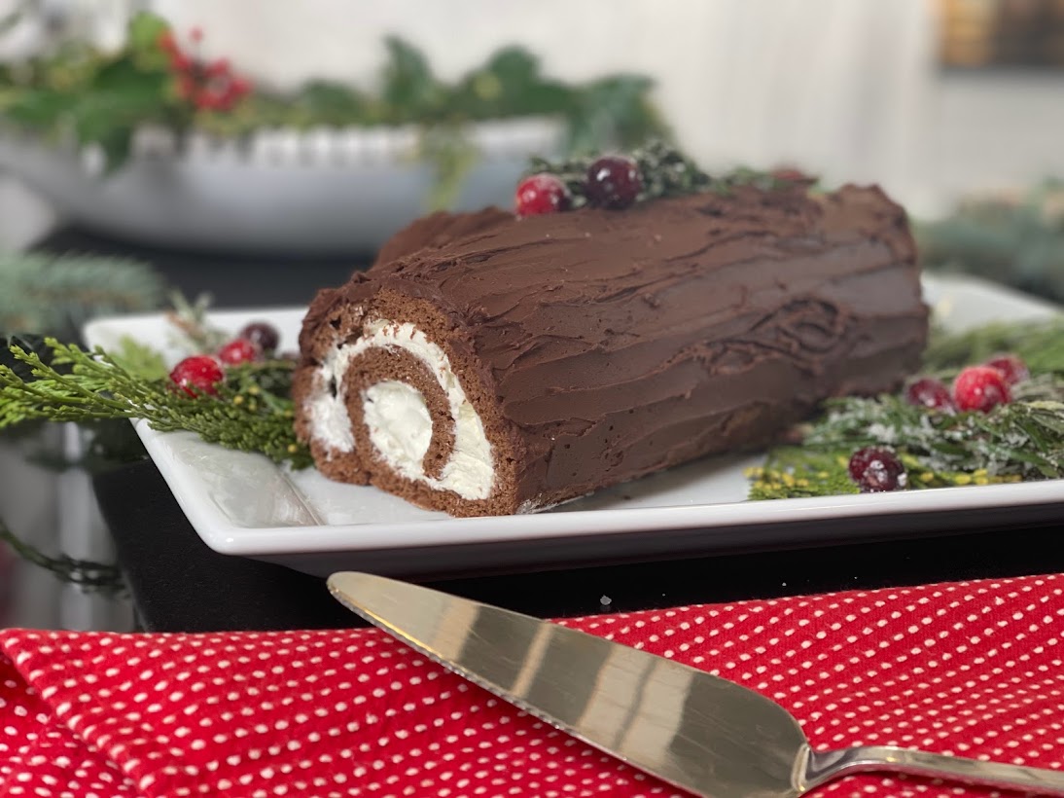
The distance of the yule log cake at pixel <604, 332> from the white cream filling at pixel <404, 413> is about 2.8 inches.
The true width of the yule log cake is 4.2 inches.
